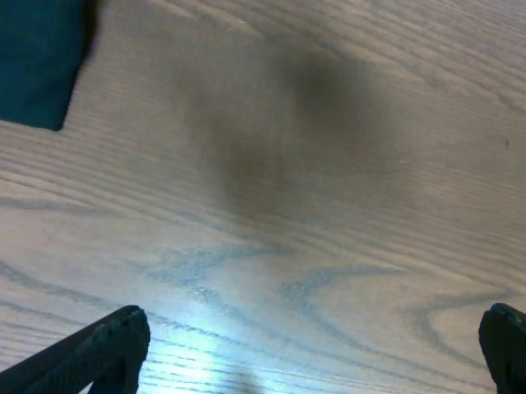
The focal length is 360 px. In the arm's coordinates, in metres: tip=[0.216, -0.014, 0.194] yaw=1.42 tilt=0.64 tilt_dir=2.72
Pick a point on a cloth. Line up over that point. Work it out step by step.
Cloth: pixel (22, 33)
Where the gripper would land: (265, 275)
Error right in the image ≈ -0.183 m
Error up in the image ≈ 0.173 m
Image right, in the arm's axes = (cos(yaw), sin(yaw)) = (cos(1.42), sin(1.42)) = (0.150, 0.989)
Image up, in the arm's axes = (-sin(yaw), cos(yaw)) = (-0.989, 0.150)
Move = error right × image right + error up × image up = -0.183 × (0.150, 0.989) + 0.173 × (-0.989, 0.150) = (-0.199, -0.155) m
Goal = tip + move = (0.216, -0.014) + (-0.199, -0.155) = (0.017, -0.169) m
Length of the move = √((-0.199)² + (-0.155)²) = 0.252 m
Already lined up (within 0.02 m)? 0.252 ≥ 0.02, so no
